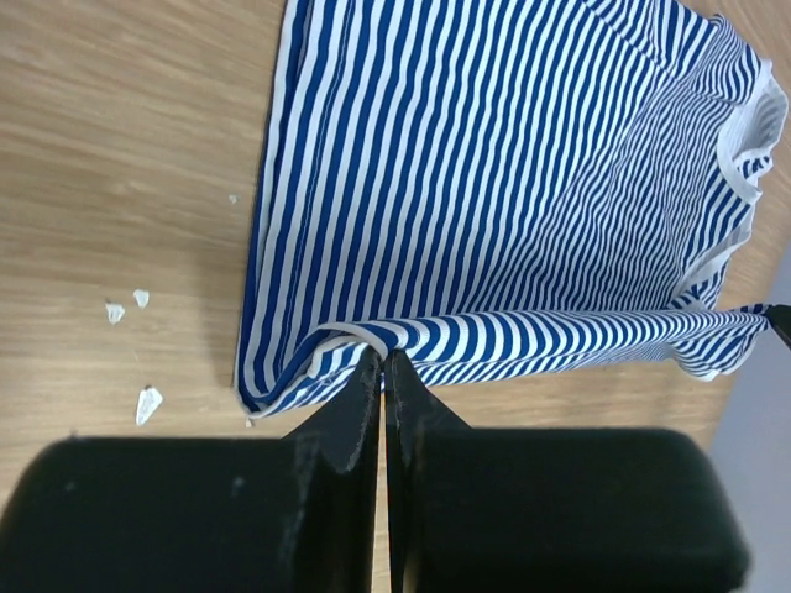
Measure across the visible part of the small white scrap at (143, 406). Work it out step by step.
Actual size ≈ 1.3 cm
Opposite edges: (136, 416), (156, 390)
Size in the image = √((156 − 136)² + (416 − 390)²) = 33 px
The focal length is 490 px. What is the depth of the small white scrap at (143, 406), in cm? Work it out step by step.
Depth = focal length × actual size / size in the image = 490 × 1.3 / 33 = 19.3 cm
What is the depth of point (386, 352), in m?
0.158
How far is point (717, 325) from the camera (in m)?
0.359
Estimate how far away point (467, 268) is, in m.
0.279
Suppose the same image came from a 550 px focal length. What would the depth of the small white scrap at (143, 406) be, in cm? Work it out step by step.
Depth = focal length × actual size / size in the image = 550 × 1.3 / 33 = 21.7 cm
